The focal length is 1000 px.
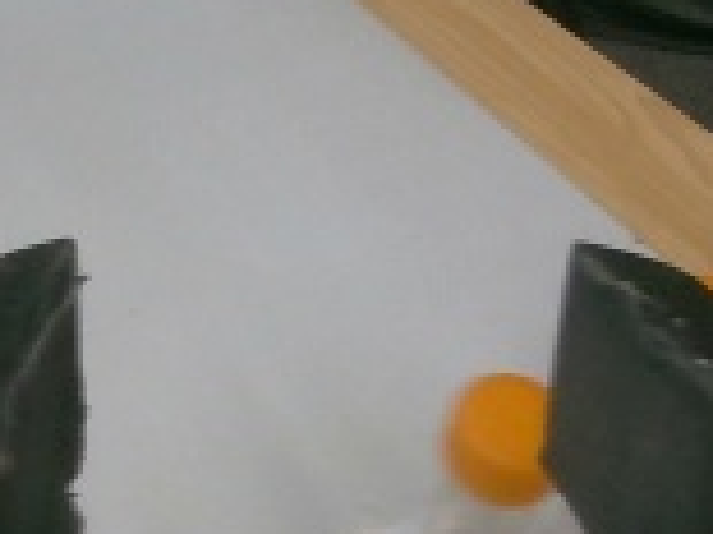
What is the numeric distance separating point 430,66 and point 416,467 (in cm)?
20.9

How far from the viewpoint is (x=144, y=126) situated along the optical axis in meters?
0.407

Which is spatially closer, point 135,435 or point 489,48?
point 135,435

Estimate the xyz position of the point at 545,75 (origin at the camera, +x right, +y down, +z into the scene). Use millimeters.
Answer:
(87, -90, 488)

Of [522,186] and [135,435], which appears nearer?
[135,435]

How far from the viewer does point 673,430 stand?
0.083 meters

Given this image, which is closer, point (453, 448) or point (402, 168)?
point (453, 448)

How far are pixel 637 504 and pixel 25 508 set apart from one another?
0.051 metres

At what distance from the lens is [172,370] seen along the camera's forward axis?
0.322 metres

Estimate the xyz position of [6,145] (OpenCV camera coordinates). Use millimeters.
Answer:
(-142, -50, 392)

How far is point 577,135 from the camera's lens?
456 mm

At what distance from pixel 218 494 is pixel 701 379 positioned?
0.754ft

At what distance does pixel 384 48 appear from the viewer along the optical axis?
1.503ft

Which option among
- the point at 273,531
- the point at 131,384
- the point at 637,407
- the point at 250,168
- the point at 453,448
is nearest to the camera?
the point at 637,407

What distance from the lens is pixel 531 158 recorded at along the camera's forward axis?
41.2cm

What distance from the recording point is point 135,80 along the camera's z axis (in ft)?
1.403

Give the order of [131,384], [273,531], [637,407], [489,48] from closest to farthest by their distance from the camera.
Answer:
[637,407] < [273,531] < [131,384] < [489,48]

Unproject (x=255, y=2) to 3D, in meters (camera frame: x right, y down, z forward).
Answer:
(-0.049, -0.127, 0.477)

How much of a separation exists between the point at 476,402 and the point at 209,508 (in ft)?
0.458

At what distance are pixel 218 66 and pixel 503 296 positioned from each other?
17.0 cm

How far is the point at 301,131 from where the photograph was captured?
16.28 inches

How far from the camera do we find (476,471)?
0.170 metres
